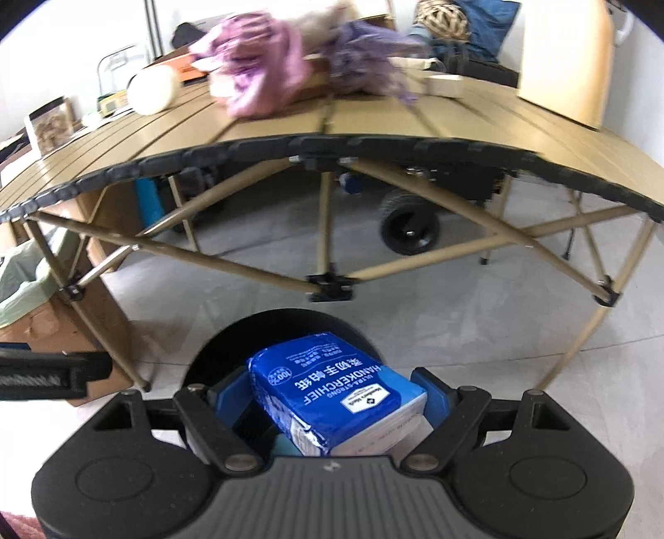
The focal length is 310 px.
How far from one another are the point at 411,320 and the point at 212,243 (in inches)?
25.32

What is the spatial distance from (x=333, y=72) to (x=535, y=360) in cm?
68.7

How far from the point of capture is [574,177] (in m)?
0.127

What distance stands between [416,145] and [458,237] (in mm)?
845

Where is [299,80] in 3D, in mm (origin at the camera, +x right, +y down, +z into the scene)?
(-21, -133, 153)

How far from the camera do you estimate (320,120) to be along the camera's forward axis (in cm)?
15.4

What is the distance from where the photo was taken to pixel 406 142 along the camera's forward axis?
131mm

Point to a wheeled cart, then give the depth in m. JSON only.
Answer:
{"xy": [411, 232], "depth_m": 0.776}

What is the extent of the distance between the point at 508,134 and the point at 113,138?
0.342m

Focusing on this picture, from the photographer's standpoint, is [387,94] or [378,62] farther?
[387,94]

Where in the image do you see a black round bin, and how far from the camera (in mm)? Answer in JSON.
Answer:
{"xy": [286, 328], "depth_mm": 365}

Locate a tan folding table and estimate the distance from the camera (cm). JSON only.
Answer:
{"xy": [374, 125], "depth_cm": 14.5}

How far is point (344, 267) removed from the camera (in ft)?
2.653

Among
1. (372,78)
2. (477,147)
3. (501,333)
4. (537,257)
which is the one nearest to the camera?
(477,147)

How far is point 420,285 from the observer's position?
75.5 centimetres

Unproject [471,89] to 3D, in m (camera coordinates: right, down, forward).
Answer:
(0.186, -0.283, 0.316)

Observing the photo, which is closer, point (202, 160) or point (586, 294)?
point (202, 160)

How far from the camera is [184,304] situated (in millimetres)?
735

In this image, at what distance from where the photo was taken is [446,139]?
129 mm

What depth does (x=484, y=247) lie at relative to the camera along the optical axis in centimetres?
28.0
